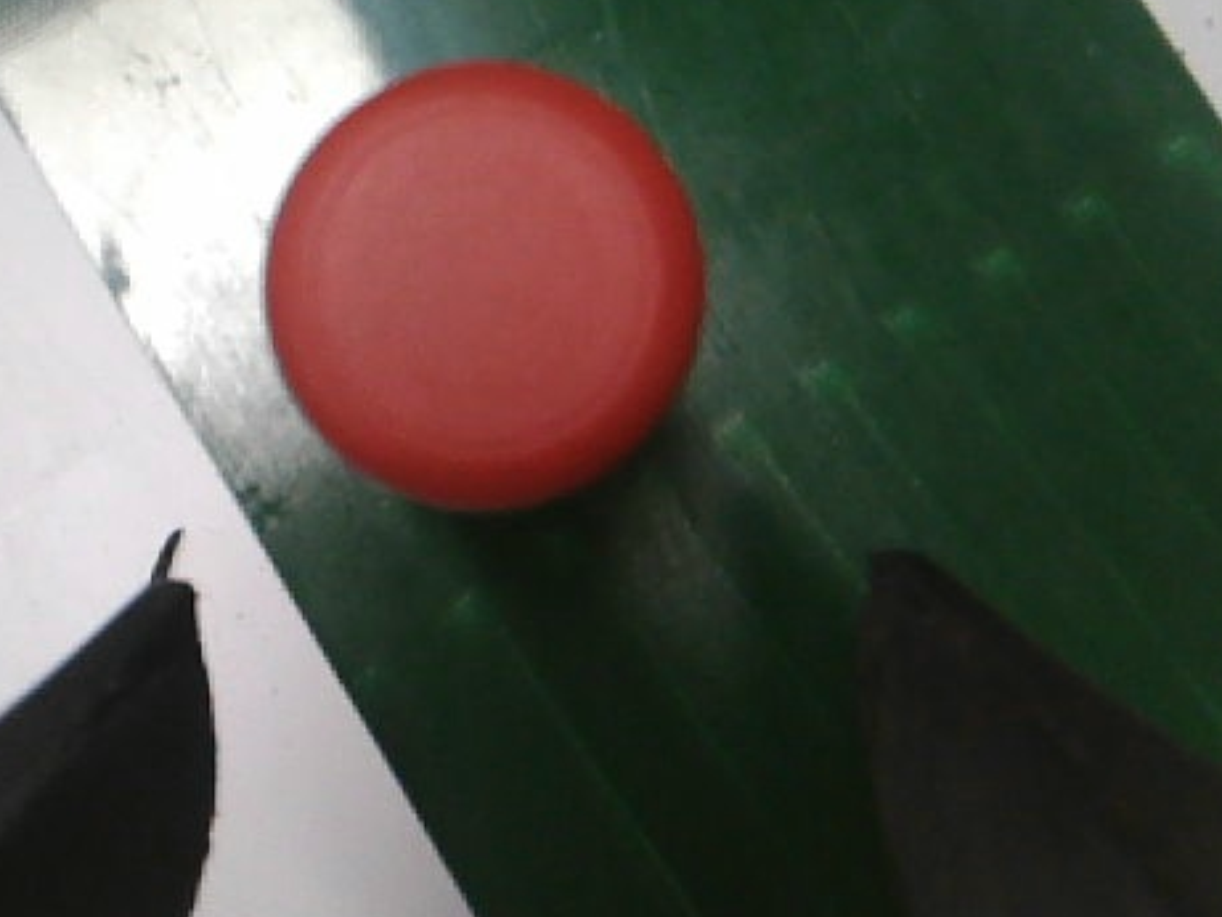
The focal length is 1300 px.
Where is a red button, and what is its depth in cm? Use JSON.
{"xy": [489, 258], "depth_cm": 10.0}
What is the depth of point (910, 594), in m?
0.10
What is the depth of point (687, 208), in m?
0.10
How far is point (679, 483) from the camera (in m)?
0.18
